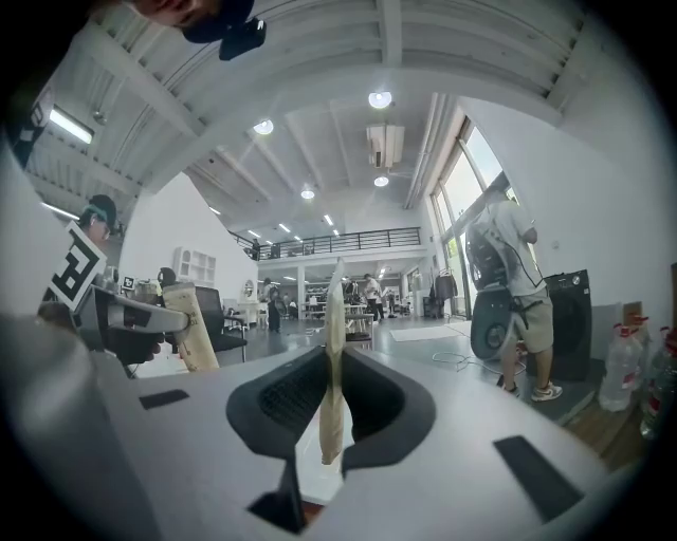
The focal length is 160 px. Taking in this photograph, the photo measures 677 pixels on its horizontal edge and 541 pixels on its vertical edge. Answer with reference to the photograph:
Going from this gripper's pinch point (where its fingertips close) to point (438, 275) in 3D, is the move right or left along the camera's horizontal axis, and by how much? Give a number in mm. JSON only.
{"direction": "right", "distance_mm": 2863}

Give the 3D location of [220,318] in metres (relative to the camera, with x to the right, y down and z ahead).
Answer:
(-1.344, 0.576, 1.548)

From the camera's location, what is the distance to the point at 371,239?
618.3 cm

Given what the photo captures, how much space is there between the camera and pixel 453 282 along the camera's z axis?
12.549ft

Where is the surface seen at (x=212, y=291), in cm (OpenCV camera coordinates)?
(-149.2, 27.0, 160.2)

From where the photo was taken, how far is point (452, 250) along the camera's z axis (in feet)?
13.49

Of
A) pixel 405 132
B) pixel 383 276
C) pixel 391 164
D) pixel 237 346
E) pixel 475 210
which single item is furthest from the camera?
pixel 383 276

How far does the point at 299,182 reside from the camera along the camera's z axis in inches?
242.05

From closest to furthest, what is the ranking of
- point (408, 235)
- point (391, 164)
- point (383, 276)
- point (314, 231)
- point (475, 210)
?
point (475, 210) → point (391, 164) → point (408, 235) → point (383, 276) → point (314, 231)

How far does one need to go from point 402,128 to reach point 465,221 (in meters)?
2.85

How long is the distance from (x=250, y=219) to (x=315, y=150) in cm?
472.0

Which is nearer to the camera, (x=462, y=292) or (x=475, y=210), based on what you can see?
(x=475, y=210)

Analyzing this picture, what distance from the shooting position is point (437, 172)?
3.77 meters

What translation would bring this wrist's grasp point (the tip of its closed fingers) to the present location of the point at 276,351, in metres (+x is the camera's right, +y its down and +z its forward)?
(-1.009, 1.324, 2.276)

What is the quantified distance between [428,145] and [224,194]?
791.9 centimetres

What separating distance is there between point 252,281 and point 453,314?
20.993ft

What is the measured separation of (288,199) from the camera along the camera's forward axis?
6.93 metres

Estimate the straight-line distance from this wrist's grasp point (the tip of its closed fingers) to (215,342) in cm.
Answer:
170.1

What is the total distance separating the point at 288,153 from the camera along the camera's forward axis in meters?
4.79

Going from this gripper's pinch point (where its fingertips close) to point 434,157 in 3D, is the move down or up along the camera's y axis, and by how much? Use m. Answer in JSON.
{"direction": "up", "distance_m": 3.048}

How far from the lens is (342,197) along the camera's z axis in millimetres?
6648

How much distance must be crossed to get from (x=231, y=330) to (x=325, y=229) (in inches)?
233.65

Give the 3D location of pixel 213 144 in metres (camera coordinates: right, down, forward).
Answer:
(-4.115, -4.103, 3.651)

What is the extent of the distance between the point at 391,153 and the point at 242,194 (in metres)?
6.24

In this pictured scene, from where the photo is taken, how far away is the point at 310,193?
5.42 metres

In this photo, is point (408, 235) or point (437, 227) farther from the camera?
point (408, 235)

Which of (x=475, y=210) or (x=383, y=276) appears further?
(x=383, y=276)
